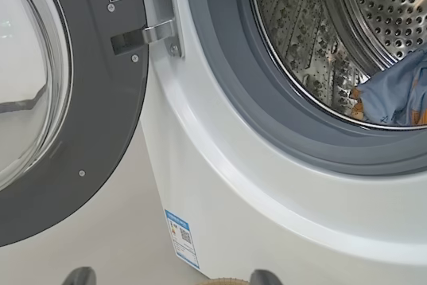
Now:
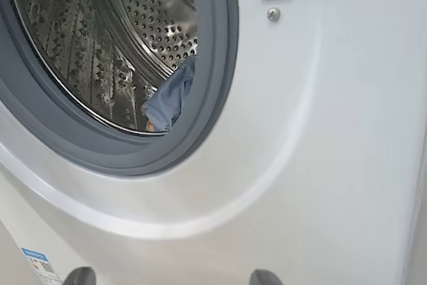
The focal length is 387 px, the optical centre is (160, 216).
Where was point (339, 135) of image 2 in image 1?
out of view
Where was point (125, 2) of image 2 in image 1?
out of view
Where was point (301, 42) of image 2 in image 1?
out of view
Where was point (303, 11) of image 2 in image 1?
out of view
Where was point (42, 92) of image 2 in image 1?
[247, 50]
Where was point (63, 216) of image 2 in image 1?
[227, 192]
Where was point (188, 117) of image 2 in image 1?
out of view
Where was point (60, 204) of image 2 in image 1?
[229, 178]
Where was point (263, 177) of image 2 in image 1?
out of view
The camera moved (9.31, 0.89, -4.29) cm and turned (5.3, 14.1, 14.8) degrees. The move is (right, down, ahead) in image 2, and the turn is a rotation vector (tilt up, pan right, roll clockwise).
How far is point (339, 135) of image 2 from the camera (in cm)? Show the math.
Same point in image 1: out of view, so can't triangulate
Estimated depth ≈ 27.2 cm
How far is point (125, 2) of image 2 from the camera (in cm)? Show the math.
Same point in image 1: out of view, so can't triangulate
Estimated depth ≈ 62.5 cm
